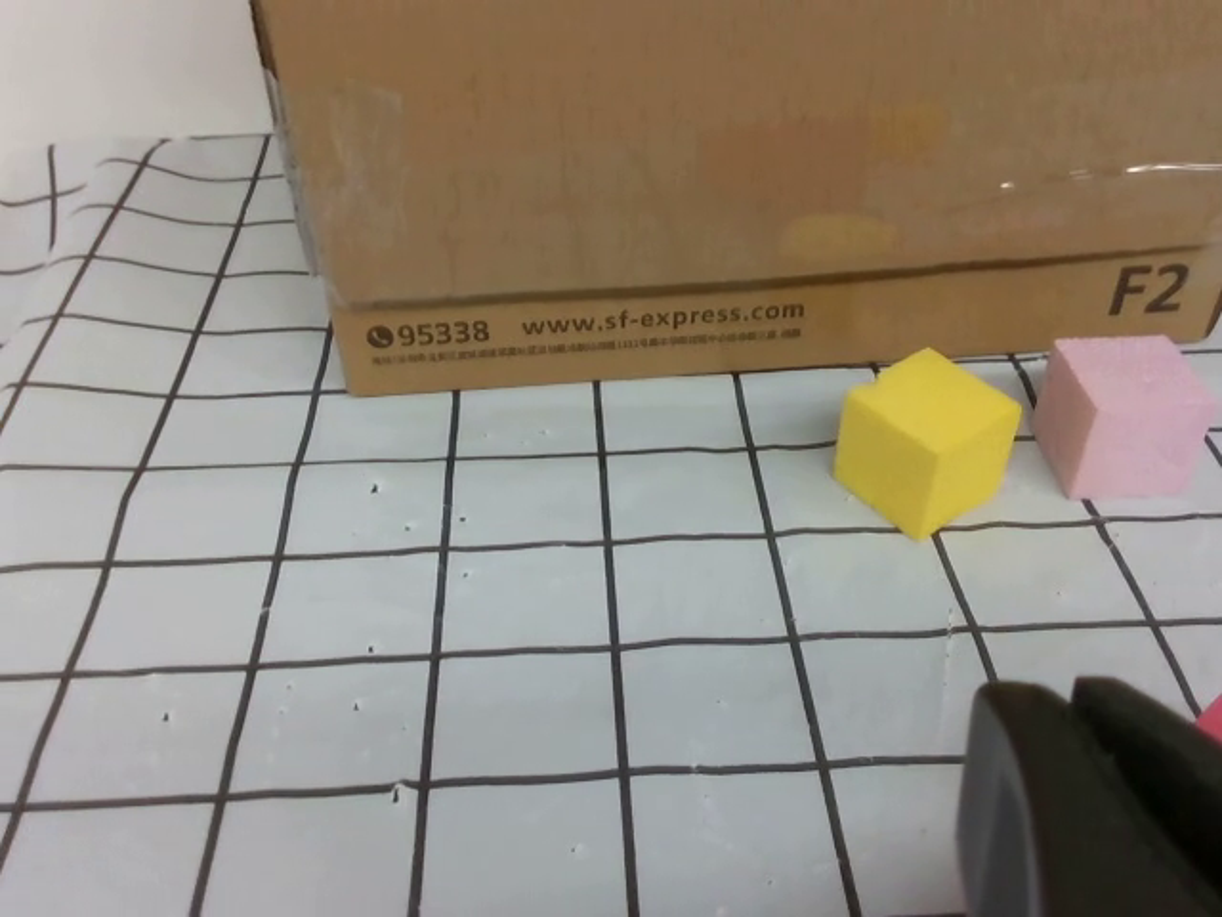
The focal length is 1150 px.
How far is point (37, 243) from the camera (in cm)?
50.7
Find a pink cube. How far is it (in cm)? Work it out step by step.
Pixel: (1121, 419)
Edge pixels: (1124, 339), (1124, 497)
Span in pixels = 497 − 339 = 158 px
True span ≈ 4.8 cm
Distance from the camera = focal length × true span / span in pixels = 1150 × 4.8 / 158 = 34.9 cm
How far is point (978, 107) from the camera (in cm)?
33.7
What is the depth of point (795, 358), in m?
0.397
